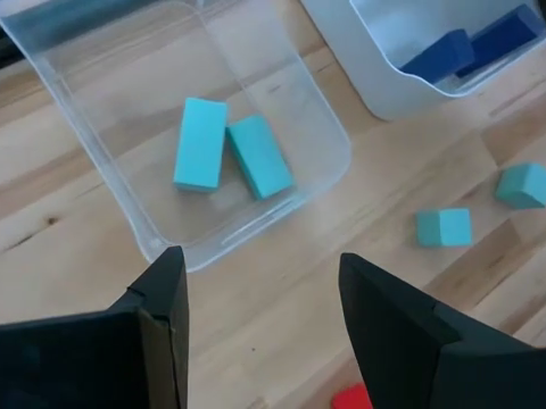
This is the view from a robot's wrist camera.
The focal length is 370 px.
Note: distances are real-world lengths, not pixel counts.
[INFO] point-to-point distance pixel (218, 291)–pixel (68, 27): 0.224 m
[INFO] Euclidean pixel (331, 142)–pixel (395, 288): 0.246 m
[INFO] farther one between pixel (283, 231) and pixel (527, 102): pixel (527, 102)
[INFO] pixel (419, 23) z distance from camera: 0.349 m
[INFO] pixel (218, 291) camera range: 0.280 m
